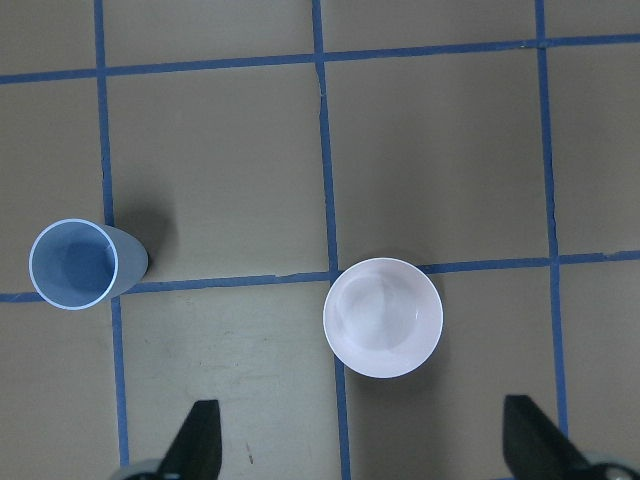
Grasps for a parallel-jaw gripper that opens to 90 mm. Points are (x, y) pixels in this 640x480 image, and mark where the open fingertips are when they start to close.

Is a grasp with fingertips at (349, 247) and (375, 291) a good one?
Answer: Yes

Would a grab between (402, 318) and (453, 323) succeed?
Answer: Yes

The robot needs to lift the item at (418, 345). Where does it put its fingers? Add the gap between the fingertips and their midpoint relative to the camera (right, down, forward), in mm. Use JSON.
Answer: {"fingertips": [[391, 309], [456, 308]], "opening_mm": 70, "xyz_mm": [102, 74, 501]}

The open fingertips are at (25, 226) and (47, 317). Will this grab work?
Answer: No

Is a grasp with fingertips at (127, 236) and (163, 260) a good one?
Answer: No

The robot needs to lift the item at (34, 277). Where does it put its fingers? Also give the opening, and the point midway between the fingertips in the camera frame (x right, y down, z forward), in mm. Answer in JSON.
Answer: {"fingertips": [[75, 214], [93, 309]], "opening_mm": 90, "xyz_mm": [-228, 21, 437]}

